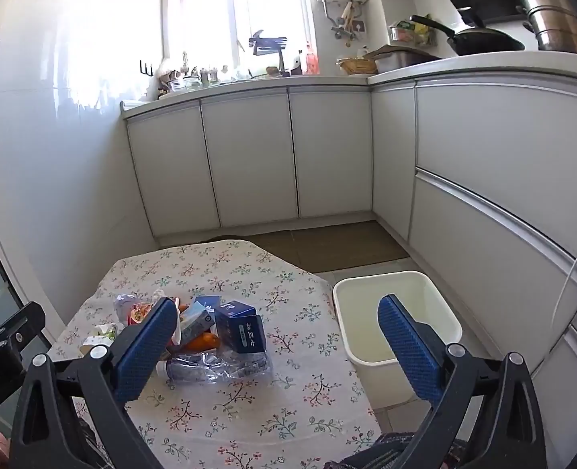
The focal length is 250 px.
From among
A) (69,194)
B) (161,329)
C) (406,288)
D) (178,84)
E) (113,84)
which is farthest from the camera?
(178,84)

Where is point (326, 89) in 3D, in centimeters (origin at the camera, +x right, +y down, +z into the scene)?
(18.4, -66.6, 99.3)

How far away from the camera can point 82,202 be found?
650mm

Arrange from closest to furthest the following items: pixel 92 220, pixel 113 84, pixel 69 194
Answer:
1. pixel 69 194
2. pixel 92 220
3. pixel 113 84

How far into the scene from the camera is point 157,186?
43.42 inches

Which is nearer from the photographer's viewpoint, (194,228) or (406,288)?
(406,288)

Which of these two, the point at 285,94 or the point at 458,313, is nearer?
the point at 458,313

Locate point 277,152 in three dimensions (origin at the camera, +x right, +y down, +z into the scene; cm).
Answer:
(-4.9, -37.9, 110.5)

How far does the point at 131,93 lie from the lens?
0.96 m

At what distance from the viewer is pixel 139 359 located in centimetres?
7.0

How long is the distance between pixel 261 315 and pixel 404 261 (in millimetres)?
778

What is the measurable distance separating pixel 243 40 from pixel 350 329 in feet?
6.08

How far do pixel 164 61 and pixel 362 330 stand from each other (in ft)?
6.44

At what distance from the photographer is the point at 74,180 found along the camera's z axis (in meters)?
0.61

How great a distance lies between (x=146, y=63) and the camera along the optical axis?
1.07 metres

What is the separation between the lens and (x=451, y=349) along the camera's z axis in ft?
0.22

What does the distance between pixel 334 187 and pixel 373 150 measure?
0.906 ft

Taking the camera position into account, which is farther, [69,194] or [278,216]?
[278,216]

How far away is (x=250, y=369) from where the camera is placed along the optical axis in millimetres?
303

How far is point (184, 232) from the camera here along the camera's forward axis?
1252mm

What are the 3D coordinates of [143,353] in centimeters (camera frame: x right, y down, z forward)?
(-5.3, 4.5, 7.3)

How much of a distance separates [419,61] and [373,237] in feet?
2.81

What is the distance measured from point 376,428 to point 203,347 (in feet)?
0.97
